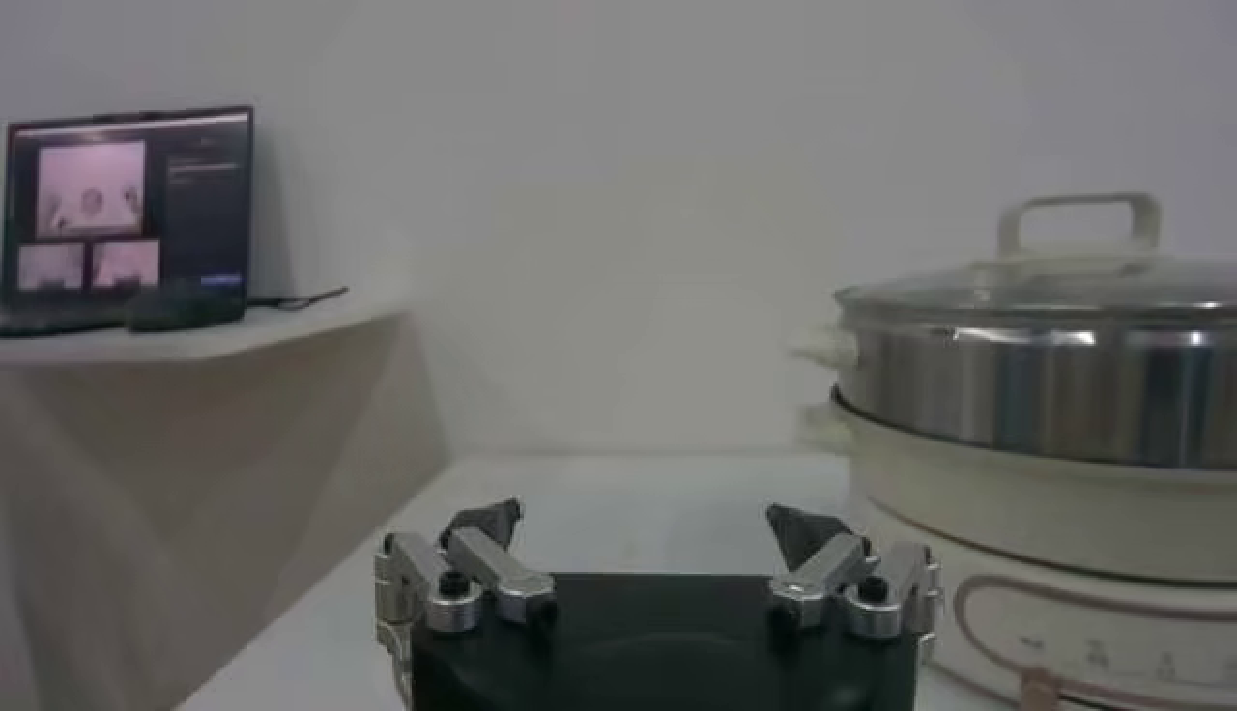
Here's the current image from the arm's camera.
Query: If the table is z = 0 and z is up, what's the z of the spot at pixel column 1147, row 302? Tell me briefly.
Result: It's 24.0 cm up.
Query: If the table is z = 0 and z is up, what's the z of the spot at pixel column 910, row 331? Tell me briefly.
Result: Its height is 21.8 cm.
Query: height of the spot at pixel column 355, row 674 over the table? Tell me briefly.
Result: It's 0.0 cm up.
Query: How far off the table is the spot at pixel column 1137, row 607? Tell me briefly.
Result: Its height is 9.2 cm.
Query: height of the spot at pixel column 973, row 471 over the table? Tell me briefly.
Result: Its height is 14.7 cm.
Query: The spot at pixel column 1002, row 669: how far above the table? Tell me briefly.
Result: It's 3.8 cm up.
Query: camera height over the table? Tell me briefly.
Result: The camera is at 29.1 cm.
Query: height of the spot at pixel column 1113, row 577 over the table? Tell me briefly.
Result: It's 10.4 cm up.
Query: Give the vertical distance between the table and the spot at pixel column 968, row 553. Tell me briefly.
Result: It's 9.8 cm up.
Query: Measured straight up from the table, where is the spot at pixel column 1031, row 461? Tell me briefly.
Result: It's 16.1 cm up.
